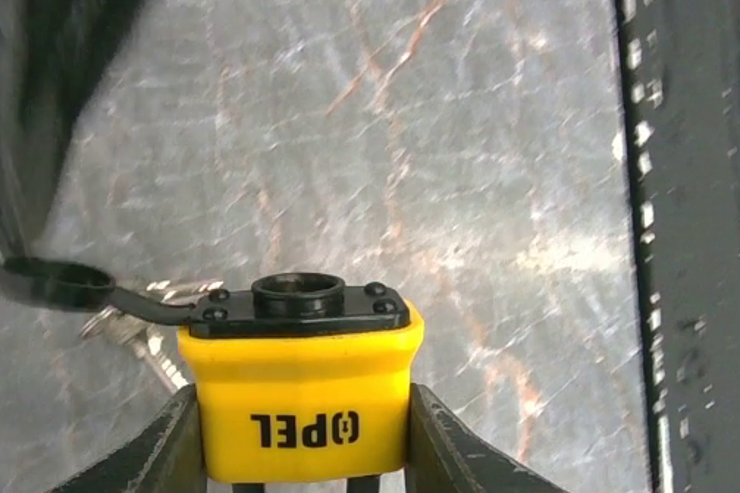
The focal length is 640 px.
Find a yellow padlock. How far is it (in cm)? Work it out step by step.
Location: (300, 348)
Endpoints: (197, 381), (408, 374)
Span in pixels = √((408 − 197)² + (381 − 374)²) = 211 px
Real span ≈ 4.2 cm
Depth = focal length × real span ÷ span in pixels = 640 × 4.2 ÷ 211 = 12.7 cm
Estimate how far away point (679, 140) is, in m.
0.25
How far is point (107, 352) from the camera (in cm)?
22.6
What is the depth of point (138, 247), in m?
0.23
